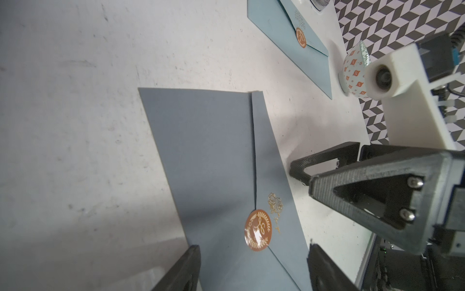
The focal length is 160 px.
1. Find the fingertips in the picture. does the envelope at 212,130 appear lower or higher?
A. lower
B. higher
B. higher
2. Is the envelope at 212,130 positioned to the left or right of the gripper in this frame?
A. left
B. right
A. left
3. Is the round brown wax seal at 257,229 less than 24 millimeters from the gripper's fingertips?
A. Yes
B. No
B. No
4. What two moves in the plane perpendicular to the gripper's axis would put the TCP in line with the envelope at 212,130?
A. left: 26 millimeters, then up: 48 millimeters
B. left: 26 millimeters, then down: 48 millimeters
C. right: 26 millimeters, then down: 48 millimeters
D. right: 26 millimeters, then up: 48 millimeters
A. left: 26 millimeters, then up: 48 millimeters
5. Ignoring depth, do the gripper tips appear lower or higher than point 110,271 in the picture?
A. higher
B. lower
A. higher
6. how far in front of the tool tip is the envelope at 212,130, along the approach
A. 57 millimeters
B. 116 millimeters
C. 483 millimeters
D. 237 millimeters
A. 57 millimeters
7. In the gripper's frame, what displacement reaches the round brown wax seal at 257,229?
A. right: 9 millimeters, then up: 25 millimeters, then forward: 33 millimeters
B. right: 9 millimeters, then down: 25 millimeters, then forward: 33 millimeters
B. right: 9 millimeters, then down: 25 millimeters, then forward: 33 millimeters
